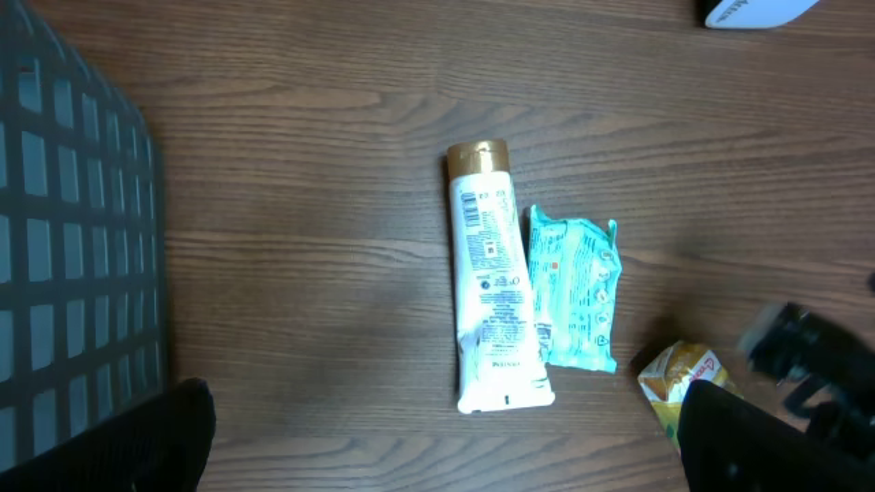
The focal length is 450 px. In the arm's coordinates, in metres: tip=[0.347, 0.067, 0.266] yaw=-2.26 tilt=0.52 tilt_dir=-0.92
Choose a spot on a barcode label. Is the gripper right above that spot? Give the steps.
Barcode label: pixel (469, 198)
Where the gripper would land: (394, 304)
Gap right in the picture ≈ 0.054 m
Gap up in the picture ≈ 0.082 m
Picture right, in the arm's axes = (cos(yaw), sin(yaw)) = (cos(-2.26), sin(-2.26)) = (-0.636, -0.772)
Picture up, in the arm's axes = (-sin(yaw), cos(yaw)) = (0.772, -0.636)
Move = gap right × picture right + gap up × picture up = 0.054 × (-0.636, -0.772) + 0.082 × (0.772, -0.636) = (0.029, -0.094) m
New position = tip + move = (0.347, 0.067) + (0.029, -0.094) = (0.376, -0.027) m
Length of the move = √(0.029² + (-0.094)²) = 0.098 m
Lined up (within 0.02 m)? 0.098 ≥ 0.02, so no
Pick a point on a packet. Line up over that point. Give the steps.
Packet: pixel (576, 268)
Where the gripper would land: (394, 304)
Gap right in the picture ≈ 0.144 m
Gap up in the picture ≈ 0.031 m
Picture right, in the arm's axes = (cos(yaw), sin(yaw)) = (cos(-2.26), sin(-2.26)) = (-0.636, -0.772)
Picture up, in the arm's axes = (-sin(yaw), cos(yaw)) = (0.772, -0.636)
Move = gap right × picture right + gap up × picture up = 0.144 × (-0.636, -0.772) + 0.031 × (0.772, -0.636) = (-0.068, -0.131) m
New position = tip + move = (0.347, 0.067) + (-0.068, -0.131) = (0.279, -0.064) m
Length of the move = √((-0.068)² + (-0.131)²) = 0.148 m
Already lined up (within 0.02 m)? 0.148 ≥ 0.02, so no
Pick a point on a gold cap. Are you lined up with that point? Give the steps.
Gold cap: pixel (475, 157)
Where the gripper would land: (394, 304)
Gap right in the picture ≈ 0.057 m
Gap up in the picture ≈ 0.113 m
Picture right, in the arm's axes = (cos(yaw), sin(yaw)) = (cos(-2.26), sin(-2.26)) = (-0.636, -0.772)
Picture up, in the arm's axes = (-sin(yaw), cos(yaw)) = (0.772, -0.636)
Move = gap right × picture right + gap up × picture up = 0.057 × (-0.636, -0.772) + 0.113 × (0.772, -0.636) = (0.051, -0.116) m
New position = tip + move = (0.347, 0.067) + (0.051, -0.116) = (0.398, -0.049) m
Length of the move = √(0.051² + (-0.116)²) = 0.127 m
Lined up (within 0.02 m)? 0.127 ≥ 0.02, so no
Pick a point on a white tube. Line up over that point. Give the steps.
White tube: pixel (502, 373)
Where the gripper would land: (394, 304)
Gap right in the picture ≈ 0.083 m
Gap up in the picture ≈ -0.050 m
Picture right, in the arm's axes = (cos(yaw), sin(yaw)) = (cos(-2.26), sin(-2.26)) = (-0.636, -0.772)
Picture up, in the arm's axes = (-sin(yaw), cos(yaw)) = (0.772, -0.636)
Move = gap right × picture right + gap up × picture up = 0.083 × (-0.636, -0.772) + (-0.050) × (0.772, -0.636) = (-0.091, -0.032) m
New position = tip + move = (0.347, 0.067) + (-0.091, -0.032) = (0.256, 0.035) m
Length of the move = √((-0.091)² + (-0.032)²) = 0.096 m
Already lined up (within 0.02 m)? 0.096 ≥ 0.02, so no
